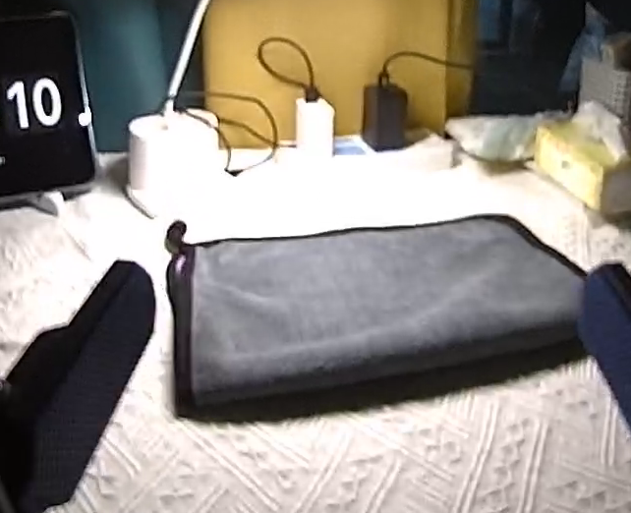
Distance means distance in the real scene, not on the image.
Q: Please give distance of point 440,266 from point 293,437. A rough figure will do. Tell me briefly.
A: The 3D distance between point 440,266 and point 293,437 comes to 207 millimeters.
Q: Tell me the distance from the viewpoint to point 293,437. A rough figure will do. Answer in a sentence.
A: As far as I can tell, point 293,437 is 343 millimeters from the camera.
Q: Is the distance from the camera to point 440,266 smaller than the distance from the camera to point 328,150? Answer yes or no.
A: Yes
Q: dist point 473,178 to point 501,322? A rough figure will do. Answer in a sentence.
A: Measured point to point, point 473,178 and point 501,322 are 305 millimeters apart.
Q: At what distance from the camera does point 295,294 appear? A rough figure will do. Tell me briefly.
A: Looking through the camera, point 295,294 is about 450 millimeters away.
